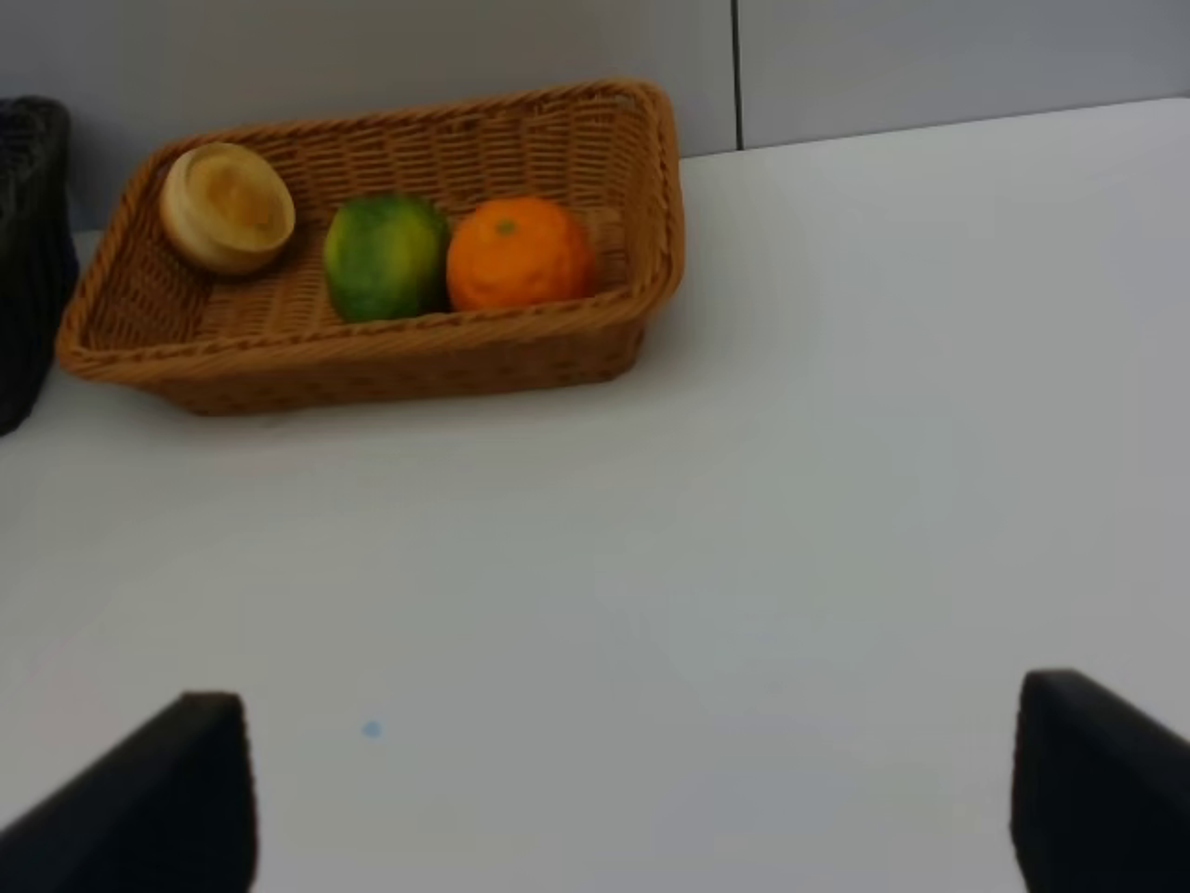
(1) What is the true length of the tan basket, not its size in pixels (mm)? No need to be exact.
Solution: 302
